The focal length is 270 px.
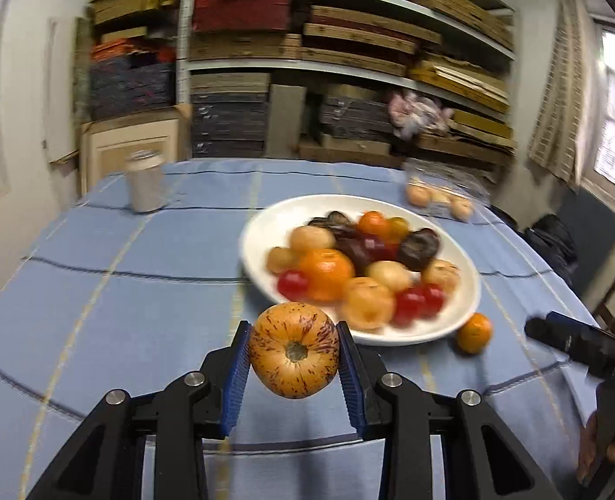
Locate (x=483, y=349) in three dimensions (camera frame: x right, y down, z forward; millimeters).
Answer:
(174, 95, 211)

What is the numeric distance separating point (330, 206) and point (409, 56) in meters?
1.303

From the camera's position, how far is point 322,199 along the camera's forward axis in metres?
0.370

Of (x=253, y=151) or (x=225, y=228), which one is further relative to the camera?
(x=253, y=151)

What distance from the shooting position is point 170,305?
22.2cm

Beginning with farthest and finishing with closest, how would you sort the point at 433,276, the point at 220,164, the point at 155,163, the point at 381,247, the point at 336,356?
the point at 220,164 > the point at 155,163 > the point at 381,247 > the point at 433,276 > the point at 336,356

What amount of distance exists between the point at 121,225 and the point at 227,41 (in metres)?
1.109

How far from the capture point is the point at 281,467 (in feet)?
0.408

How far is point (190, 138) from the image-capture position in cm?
119.2

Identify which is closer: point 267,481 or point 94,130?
point 267,481

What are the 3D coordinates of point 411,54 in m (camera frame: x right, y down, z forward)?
(0.525, -0.967, 1.004)

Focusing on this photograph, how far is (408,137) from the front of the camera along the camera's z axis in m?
1.198

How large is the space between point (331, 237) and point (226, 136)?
1.193 meters

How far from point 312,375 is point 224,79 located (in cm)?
136.9

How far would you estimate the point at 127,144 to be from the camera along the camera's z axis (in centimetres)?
103.7

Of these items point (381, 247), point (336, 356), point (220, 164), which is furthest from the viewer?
point (220, 164)

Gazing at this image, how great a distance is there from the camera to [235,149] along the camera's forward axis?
127.3 cm

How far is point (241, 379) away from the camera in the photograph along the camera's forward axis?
0.091 m

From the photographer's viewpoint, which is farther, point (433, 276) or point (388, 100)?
point (388, 100)

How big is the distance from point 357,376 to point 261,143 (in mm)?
1353

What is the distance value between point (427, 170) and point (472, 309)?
34.9 centimetres

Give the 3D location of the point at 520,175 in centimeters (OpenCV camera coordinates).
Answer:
(133.7, -47.5, 125.8)

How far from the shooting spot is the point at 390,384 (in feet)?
0.242
